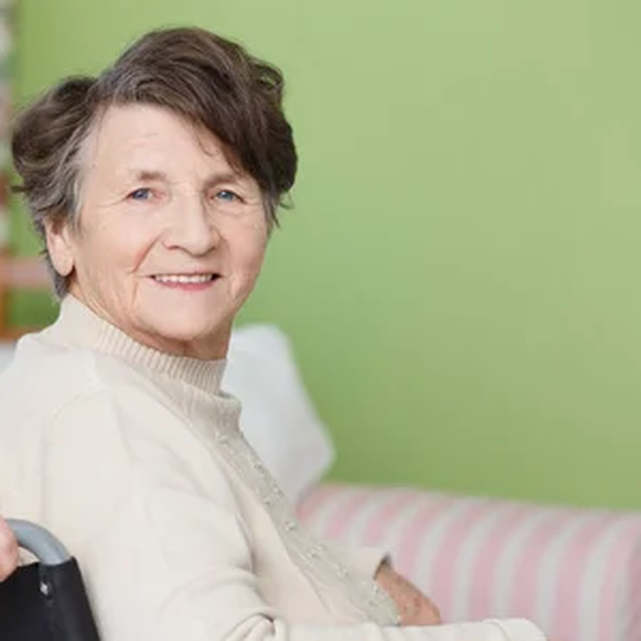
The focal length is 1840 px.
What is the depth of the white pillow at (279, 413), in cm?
288.1
